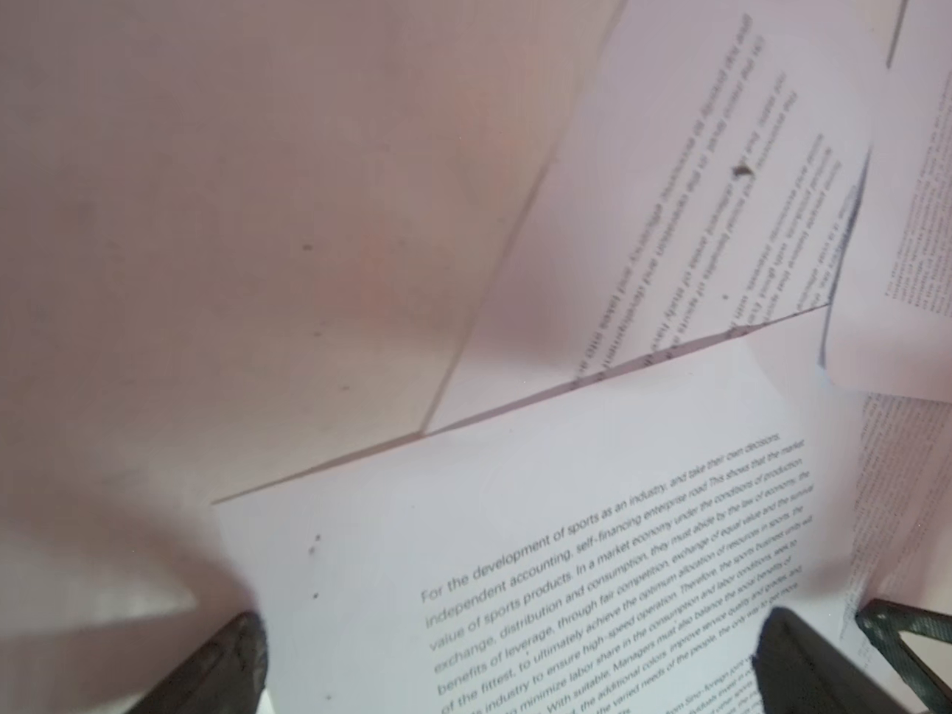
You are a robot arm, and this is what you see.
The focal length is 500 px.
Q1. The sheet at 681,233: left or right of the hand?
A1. right

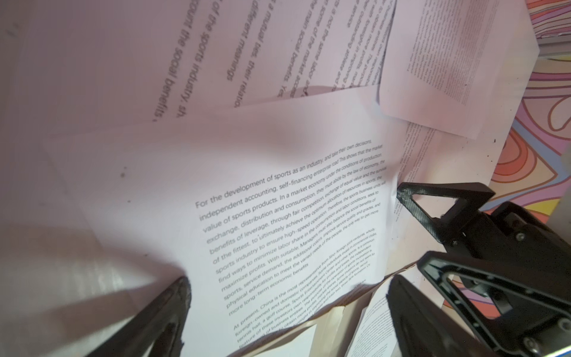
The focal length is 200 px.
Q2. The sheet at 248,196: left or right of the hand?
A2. left

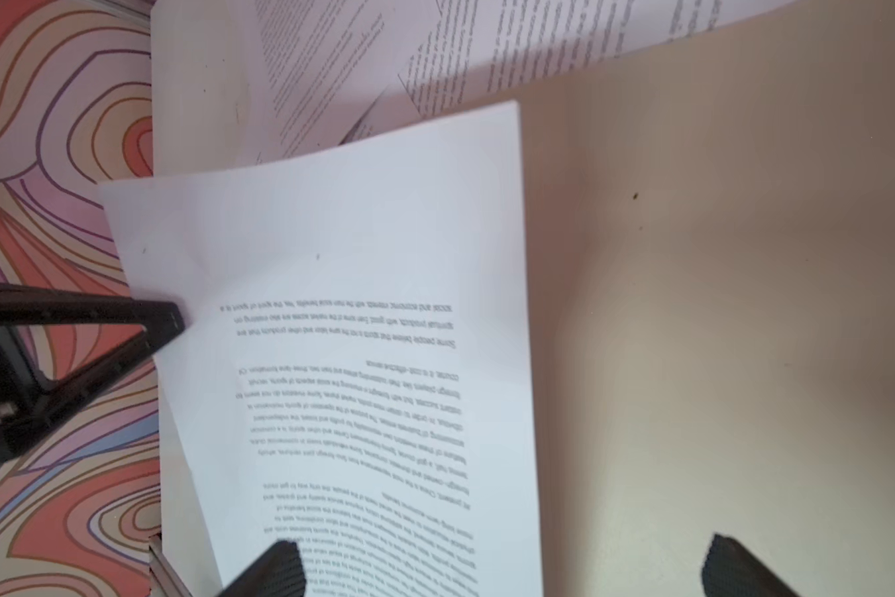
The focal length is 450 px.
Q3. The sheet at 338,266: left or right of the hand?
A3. left

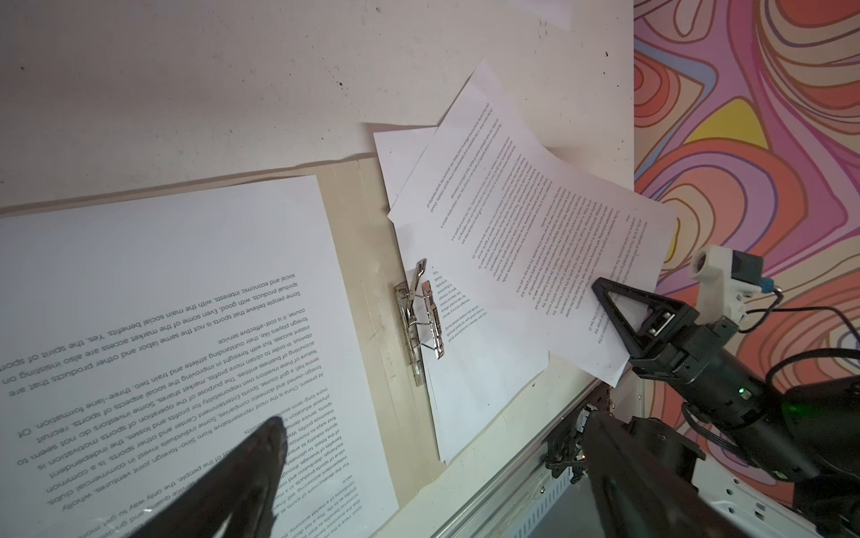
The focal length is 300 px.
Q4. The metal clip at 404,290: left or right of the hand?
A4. left

